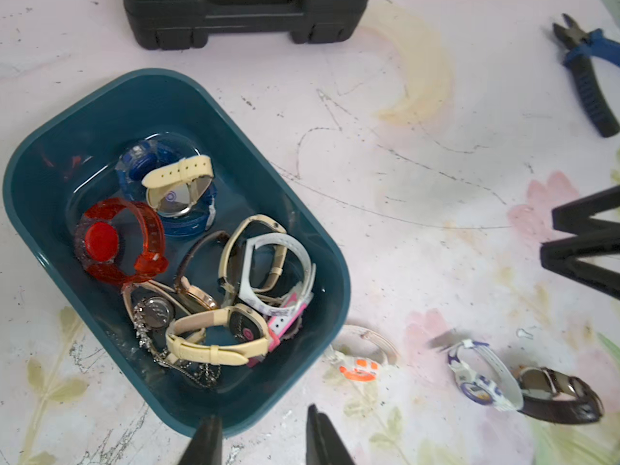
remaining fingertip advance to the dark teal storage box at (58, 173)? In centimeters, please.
19.8 centimeters.
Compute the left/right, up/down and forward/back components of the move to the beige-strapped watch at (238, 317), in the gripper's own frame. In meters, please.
The fingertips will meet the beige-strapped watch at (238, 317) after a gripper-frame move of 0.020 meters to the left, 0.064 meters down and 0.135 meters forward.
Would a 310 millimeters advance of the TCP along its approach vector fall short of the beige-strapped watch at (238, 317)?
no
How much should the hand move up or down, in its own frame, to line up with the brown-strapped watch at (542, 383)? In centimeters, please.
For the arm to point straight at the brown-strapped watch at (542, 383), its up/down shift in the gripper frame is 15.0 centimeters down.
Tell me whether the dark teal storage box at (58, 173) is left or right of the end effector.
It's left for the dark teal storage box at (58, 173).
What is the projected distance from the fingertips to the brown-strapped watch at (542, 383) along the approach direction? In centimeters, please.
Looks like 15.3 centimeters.
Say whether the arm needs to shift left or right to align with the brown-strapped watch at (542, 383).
I'm going with right.
